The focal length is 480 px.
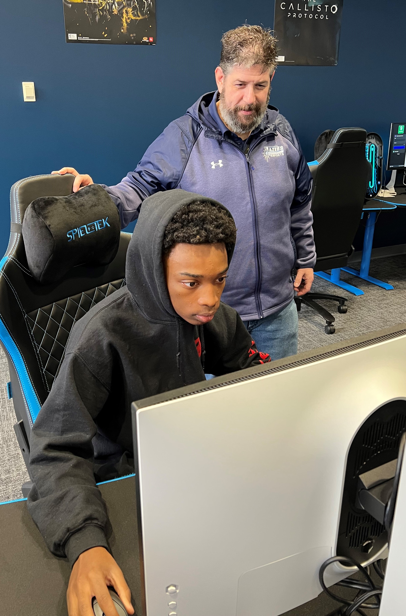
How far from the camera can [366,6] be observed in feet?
12.2

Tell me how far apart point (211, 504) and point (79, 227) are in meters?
0.81

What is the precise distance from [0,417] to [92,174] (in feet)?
5.59

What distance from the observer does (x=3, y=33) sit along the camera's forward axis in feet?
8.93

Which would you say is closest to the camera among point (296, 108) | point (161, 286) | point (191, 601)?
point (191, 601)

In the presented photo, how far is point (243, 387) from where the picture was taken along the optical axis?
0.52 metres

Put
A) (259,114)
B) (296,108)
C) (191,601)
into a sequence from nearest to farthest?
(191,601), (259,114), (296,108)

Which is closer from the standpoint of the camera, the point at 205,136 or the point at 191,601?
the point at 191,601

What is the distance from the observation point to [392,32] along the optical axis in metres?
3.88

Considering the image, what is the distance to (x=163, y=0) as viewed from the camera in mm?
3045

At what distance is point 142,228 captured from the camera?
89cm

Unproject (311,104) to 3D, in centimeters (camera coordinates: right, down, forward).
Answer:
(85, -160, 381)

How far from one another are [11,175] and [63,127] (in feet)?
1.44

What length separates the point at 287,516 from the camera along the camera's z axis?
60 centimetres

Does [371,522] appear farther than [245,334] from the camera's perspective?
No

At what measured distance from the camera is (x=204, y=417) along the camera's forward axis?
51 centimetres

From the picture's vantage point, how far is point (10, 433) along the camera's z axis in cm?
224

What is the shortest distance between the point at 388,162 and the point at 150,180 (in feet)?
9.78

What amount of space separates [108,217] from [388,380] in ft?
2.80

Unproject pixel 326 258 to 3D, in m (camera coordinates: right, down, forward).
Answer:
(0.84, -0.34, 3.29)

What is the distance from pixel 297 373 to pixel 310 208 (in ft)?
7.77

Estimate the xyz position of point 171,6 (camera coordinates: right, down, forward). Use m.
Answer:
(-0.20, -1.92, 3.08)

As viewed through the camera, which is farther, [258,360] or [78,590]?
[258,360]
